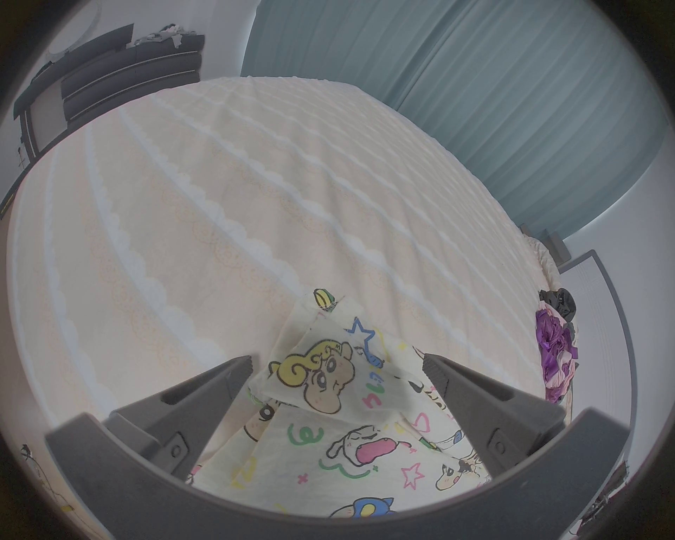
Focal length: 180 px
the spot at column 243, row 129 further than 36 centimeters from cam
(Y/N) N.
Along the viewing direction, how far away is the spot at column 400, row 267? Looking through the camera, the spot at column 400, row 267 is about 19.1 centimeters away.
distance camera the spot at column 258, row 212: Seen from the camera, the spot at column 258, row 212 lies at a depth of 15.4 centimeters.
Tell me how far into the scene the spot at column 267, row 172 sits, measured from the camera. By my estimate, the spot at column 267, row 172 is 18.2 centimeters from the camera.
